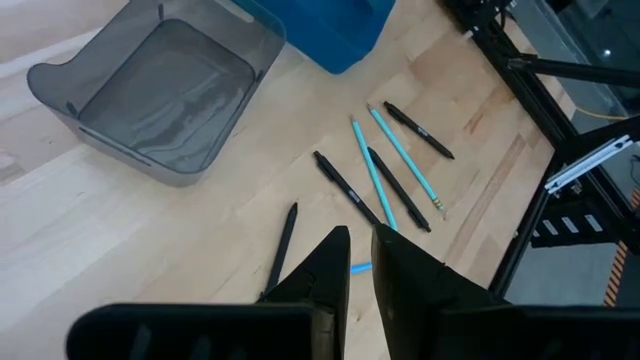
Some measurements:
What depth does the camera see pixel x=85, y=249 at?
0.283 metres
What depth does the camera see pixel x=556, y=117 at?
0.659 metres
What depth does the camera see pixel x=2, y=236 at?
0.261 metres
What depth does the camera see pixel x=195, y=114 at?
0.354 metres
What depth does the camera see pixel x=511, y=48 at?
0.630 metres
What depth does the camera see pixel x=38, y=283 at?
0.264 metres
